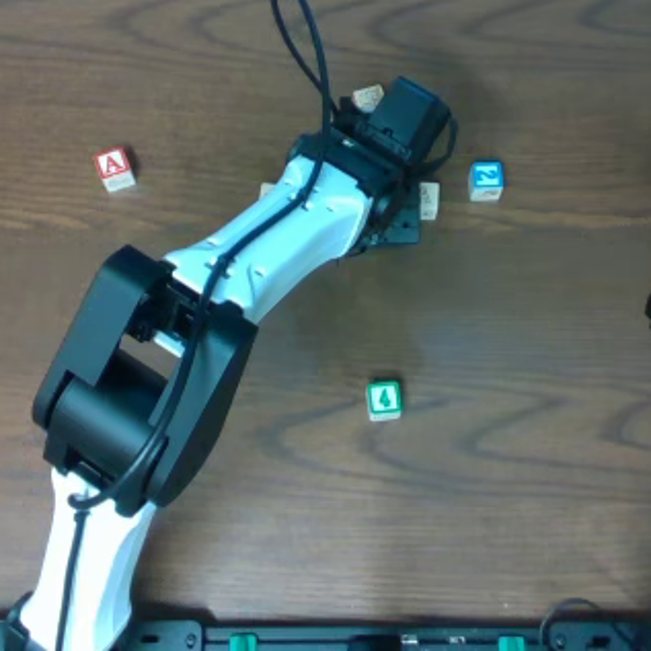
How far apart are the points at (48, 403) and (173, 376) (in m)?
0.080
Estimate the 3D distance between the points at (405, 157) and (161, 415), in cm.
31.2
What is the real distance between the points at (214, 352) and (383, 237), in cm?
37.8
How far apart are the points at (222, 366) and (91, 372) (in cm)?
7.9
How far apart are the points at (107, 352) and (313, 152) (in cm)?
22.5
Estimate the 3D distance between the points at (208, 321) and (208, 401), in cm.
4.3
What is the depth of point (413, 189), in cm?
85.3
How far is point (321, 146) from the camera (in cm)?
67.3
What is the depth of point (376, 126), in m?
0.733
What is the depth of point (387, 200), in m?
0.678
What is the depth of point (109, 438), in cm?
52.1
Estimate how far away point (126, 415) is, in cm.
52.2
